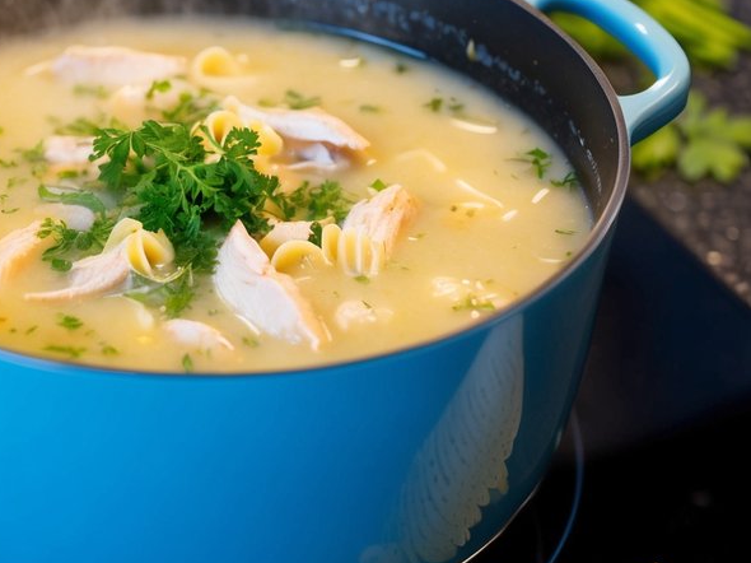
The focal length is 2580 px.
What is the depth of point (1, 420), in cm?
63.7
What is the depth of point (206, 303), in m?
0.734
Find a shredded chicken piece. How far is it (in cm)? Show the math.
Pixel: (111, 68)
Edges: (31, 65), (185, 68)
Apparent size = sqrt((185 - 31)^2 + (68 - 65)^2) = 154 px
Real size ≈ 5.0 cm
Depth = focal length * real size / apparent size = 2580 * 5.0 / 154 = 83.8 cm
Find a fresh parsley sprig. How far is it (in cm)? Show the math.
Pixel: (186, 184)
Edges: (92, 149), (267, 214)
Apparent size = sqrt((267 - 92)^2 + (214 - 149)^2) = 187 px
Real size ≈ 5.4 cm
Depth = focal length * real size / apparent size = 2580 * 5.4 / 187 = 74.5 cm
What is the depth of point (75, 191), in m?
0.780
